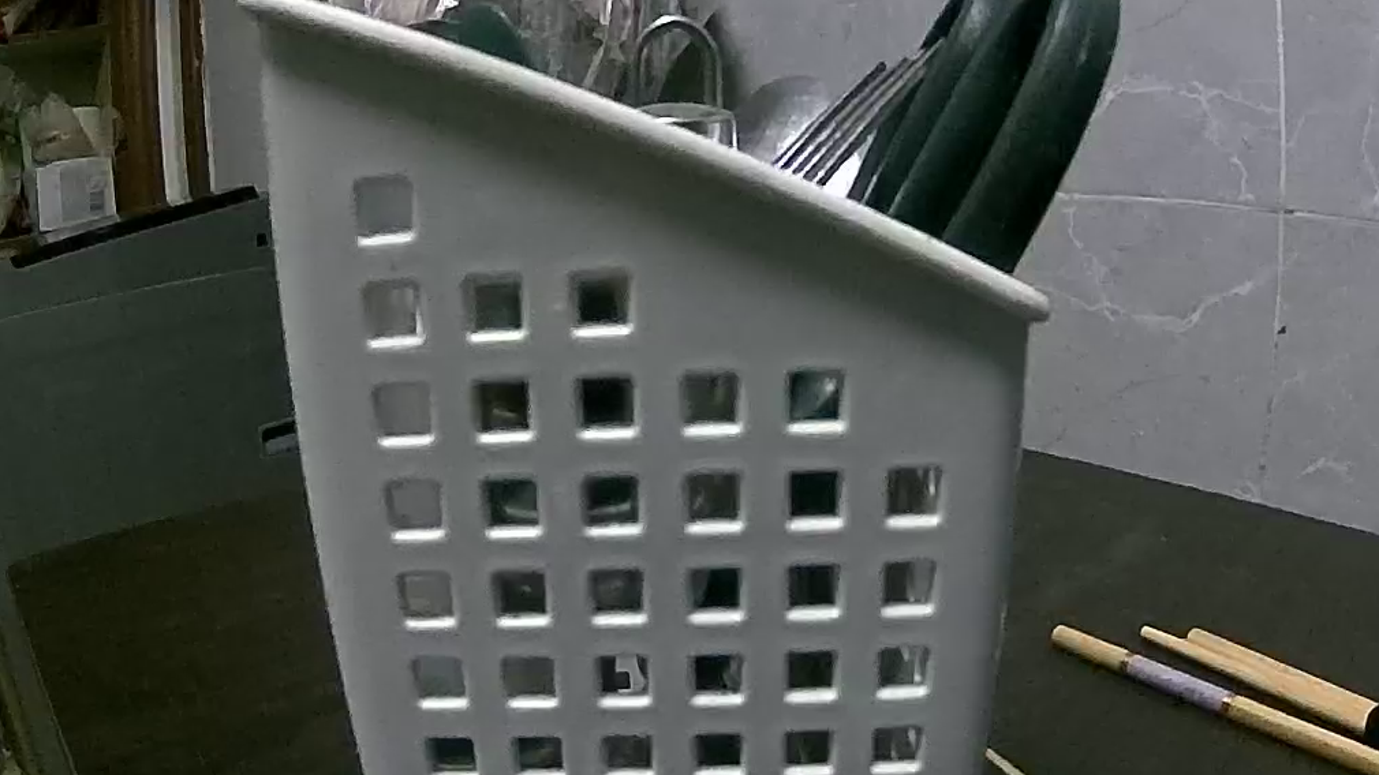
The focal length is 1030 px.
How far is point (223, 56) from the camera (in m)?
1.475
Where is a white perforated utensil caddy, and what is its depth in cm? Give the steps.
Position in the image: (660, 437)
Edge pixels: (313, 517), (1011, 495)
Span in pixels = sqrt((1011 - 313)^2 + (517 - 495)^2) = 698 px
Real span ≈ 6.1 cm
Distance = focal length * real span / span in pixels = 1030 * 6.1 / 698 = 9.0 cm
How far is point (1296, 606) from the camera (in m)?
0.338
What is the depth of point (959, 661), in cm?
9.0
